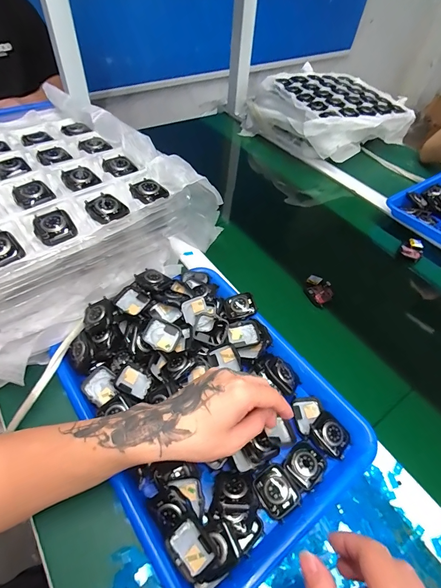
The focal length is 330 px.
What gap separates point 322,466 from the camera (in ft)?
1.139

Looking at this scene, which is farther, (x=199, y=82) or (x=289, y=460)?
(x=199, y=82)

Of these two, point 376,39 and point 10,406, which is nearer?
point 10,406

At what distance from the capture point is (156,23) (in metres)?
1.012

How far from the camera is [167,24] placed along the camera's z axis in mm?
1037

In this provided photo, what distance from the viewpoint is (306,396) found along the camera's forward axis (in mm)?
396

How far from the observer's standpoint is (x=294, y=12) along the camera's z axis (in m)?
1.307

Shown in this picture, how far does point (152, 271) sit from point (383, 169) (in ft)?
2.135

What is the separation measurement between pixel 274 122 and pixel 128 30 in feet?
1.908

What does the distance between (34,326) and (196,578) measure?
0.297 m

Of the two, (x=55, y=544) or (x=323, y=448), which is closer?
(x=55, y=544)

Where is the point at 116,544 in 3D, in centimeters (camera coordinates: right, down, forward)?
(-9.7, 23.4, 30.8)

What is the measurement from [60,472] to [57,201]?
0.276 metres

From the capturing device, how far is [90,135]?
474mm

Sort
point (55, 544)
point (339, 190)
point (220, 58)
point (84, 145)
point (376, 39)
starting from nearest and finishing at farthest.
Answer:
point (55, 544), point (84, 145), point (339, 190), point (220, 58), point (376, 39)

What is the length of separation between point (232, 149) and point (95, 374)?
0.798 metres

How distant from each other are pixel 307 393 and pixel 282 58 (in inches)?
62.76

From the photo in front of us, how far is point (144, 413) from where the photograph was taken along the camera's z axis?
29.6 cm

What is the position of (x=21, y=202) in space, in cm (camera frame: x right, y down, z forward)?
(-22.4, -10.3, 37.0)

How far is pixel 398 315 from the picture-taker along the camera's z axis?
101.9 cm

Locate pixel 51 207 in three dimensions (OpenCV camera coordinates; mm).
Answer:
(-189, -97, 367)

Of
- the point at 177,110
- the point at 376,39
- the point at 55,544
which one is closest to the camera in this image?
the point at 55,544

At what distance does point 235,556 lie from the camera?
0.937 ft
